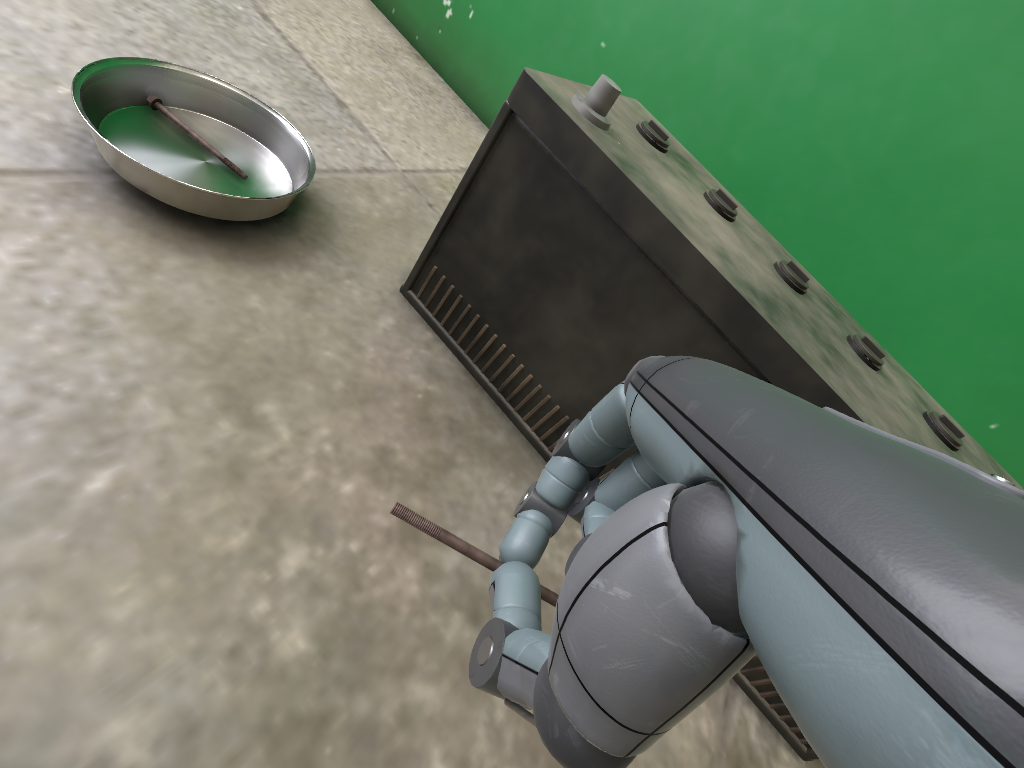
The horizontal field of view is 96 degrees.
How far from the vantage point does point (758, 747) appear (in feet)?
1.150

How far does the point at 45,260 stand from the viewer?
270mm

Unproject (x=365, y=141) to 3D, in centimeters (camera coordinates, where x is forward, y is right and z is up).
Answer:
(53.2, -16.8, 27.8)

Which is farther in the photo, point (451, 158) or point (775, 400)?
point (451, 158)

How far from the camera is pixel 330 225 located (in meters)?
0.420

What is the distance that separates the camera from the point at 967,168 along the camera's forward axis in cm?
47.5

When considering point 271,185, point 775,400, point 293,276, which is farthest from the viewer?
point 271,185

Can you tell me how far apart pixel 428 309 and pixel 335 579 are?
233mm

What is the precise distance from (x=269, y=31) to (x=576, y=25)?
1.281 feet

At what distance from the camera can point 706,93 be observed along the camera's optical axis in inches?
22.68

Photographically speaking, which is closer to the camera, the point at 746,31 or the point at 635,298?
the point at 635,298

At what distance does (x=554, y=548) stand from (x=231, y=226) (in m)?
0.350

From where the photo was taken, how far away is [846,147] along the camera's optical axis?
0.521 m

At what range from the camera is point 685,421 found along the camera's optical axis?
101mm

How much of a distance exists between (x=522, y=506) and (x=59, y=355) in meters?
0.261

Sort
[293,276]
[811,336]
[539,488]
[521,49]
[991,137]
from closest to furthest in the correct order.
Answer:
1. [539,488]
2. [811,336]
3. [293,276]
4. [991,137]
5. [521,49]

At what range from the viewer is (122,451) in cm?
23.8

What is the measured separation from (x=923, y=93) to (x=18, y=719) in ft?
2.613

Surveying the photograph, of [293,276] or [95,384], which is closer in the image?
[95,384]

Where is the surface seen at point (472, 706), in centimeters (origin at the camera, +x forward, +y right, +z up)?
(26.0, -2.2, -18.0)

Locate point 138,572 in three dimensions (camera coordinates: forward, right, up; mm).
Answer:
(215, -173, -87)

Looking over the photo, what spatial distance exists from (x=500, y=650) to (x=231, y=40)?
2.135ft

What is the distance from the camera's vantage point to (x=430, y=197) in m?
0.540
